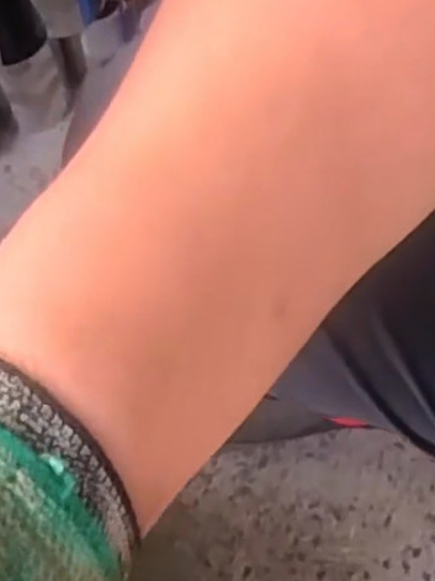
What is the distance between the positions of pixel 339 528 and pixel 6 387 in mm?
654

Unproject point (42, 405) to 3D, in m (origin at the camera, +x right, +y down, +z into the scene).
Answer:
(-0.027, 0.018, 0.120)

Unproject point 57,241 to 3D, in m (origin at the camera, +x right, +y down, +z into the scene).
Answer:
(-0.029, -0.009, 0.140)

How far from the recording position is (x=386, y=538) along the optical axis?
72.3cm

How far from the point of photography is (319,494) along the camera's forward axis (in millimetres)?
728

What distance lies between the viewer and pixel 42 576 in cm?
11.1

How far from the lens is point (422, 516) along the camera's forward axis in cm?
72.8

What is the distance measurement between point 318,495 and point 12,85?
48.1cm

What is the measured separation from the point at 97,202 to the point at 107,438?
0.05 metres

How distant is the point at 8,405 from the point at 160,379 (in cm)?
2.9

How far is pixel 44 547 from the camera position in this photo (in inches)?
4.39

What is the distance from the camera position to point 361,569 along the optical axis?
2.340 ft

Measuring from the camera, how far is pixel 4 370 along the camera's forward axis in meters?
0.12

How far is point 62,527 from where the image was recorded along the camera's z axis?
4.47 inches

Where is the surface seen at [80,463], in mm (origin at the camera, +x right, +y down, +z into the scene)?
(-21, 27, 120)

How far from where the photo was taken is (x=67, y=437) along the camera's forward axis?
0.393 feet
